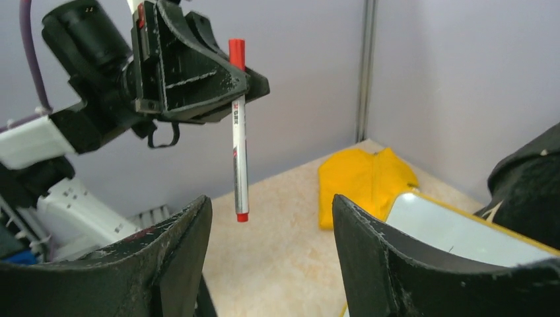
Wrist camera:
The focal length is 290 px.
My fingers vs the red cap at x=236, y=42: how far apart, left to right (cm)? 2.8 left
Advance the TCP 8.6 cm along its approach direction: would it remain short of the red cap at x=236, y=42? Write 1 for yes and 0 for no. 1
